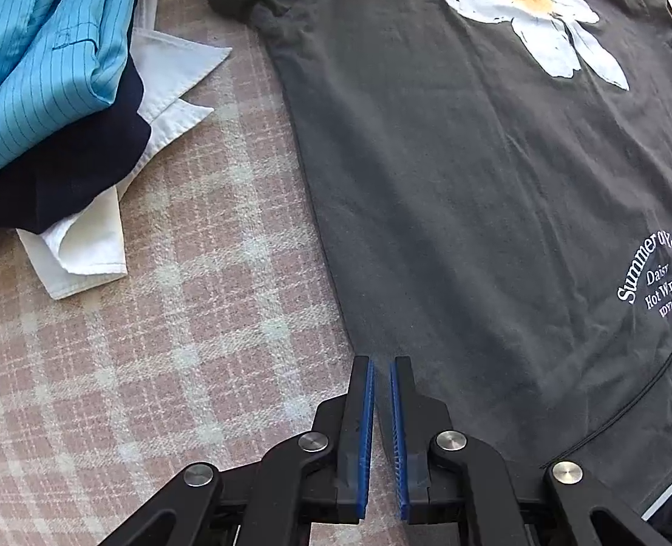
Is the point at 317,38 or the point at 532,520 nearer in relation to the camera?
the point at 532,520

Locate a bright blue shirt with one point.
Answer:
(12, 58)

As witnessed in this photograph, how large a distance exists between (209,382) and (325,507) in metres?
0.117

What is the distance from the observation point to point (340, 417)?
90mm

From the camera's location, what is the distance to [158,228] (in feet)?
0.569

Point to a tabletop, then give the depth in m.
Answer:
(145, 343), 0.165 m

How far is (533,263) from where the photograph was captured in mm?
184

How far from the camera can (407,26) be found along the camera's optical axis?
0.656 ft

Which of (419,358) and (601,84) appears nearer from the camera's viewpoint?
(419,358)

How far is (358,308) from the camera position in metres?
0.171

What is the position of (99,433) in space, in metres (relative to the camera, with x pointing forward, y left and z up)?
(0.155, 0.128, -0.083)

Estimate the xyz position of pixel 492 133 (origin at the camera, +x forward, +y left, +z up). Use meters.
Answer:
(0.194, -0.090, 0.083)

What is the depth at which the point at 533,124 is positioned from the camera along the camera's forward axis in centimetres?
19.9

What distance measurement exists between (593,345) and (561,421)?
0.050m

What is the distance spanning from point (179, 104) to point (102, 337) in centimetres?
12.8

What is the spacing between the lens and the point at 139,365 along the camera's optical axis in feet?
0.535

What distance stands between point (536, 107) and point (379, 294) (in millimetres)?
164

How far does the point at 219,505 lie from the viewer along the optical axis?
0.211ft

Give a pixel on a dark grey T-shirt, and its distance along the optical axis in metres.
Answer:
(479, 172), 0.189 metres

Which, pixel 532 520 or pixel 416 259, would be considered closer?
pixel 532 520

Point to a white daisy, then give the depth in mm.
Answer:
(528, 10), 220 mm
